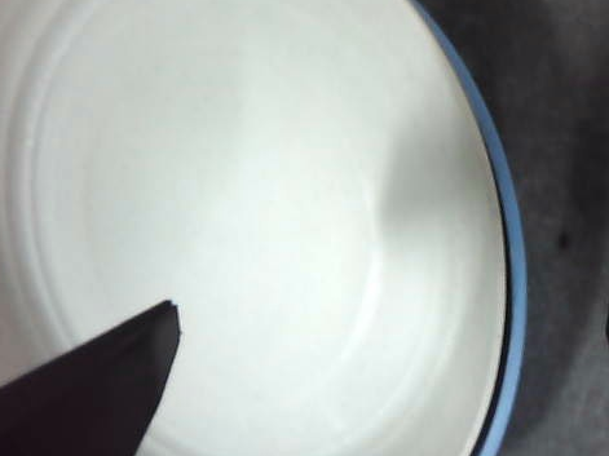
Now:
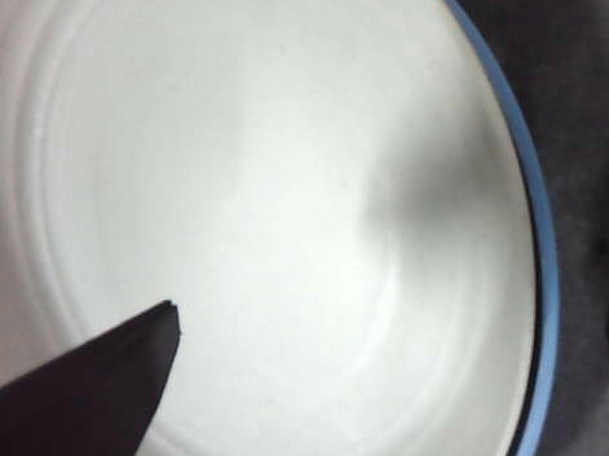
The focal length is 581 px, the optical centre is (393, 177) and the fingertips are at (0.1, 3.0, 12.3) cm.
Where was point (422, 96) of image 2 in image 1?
[401, 105]
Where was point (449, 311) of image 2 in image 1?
[429, 302]
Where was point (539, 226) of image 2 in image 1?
[509, 222]
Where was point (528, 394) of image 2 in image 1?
[499, 377]
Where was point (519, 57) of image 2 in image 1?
[488, 70]
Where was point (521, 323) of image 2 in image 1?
[493, 311]
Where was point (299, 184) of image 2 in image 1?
[288, 188]
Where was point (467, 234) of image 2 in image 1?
[444, 230]
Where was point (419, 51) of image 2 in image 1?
[400, 63]
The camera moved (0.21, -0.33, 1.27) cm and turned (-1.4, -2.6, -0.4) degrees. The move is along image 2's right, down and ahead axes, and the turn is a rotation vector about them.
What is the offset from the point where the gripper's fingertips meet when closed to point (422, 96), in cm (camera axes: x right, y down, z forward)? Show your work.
Same point in image 1: (401, 105)
Lens distortion: small
With the camera's turn undone = (401, 105) rotated by (1.4, 2.6, 0.4) degrees = (428, 91)
Disparity in x = 428 - 422 = 6 px, too small to triangulate
Estimated depth ≈ 14.4 cm
Right of the camera = (x - centre x) · depth / focal length = (422 - 393) · 14.4 / 581 = 0.7 cm
Down from the camera = (y - centre y) · depth / focal length = (96 - 177) · 14.4 / 581 = -2.0 cm
Offset = (right, down, depth) - fingertips = (0.7, -2.0, 14.4) - (0.1, 3.0, 12.3) = (0.6, -5.0, 2.1) cm
If I closed now, would that point be between the fingertips? no
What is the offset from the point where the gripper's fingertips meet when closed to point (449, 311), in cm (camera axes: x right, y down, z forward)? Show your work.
Same point in image 1: (429, 302)
Lens distortion: small
With the camera's turn undone = (429, 302) rotated by (1.4, 2.6, 0.4) degrees = (454, 288)
Disparity in y = 288 - 311 = -23 px
Pixels from centre = 288 - 177 = 111 px
Depth = (focal length · move down - pixels from centre · move ahead) / disparity = (581 · (-0.33) - 111 · 1.27) / (-23) = (-191.73 - 140.97) / (-23) = -332.7 / (-23) = 14.5 cm
Right of the camera = (x - centre x) · depth / focal length = (449 - 393) · 14.5 / 581 = 1.4 cm
Down from the camera = (y - centre y) · depth / focal length = (311 - 177) · 14.5 / 581 = 3.3 cm
Offset = (right, down, depth) - fingertips = (1.4, 3.3, 14.5) - (0.1, 3.0, 12.3) = (1.3, 0.3, 2.2) cm
If I closed now, would that point be between the fingertips? no
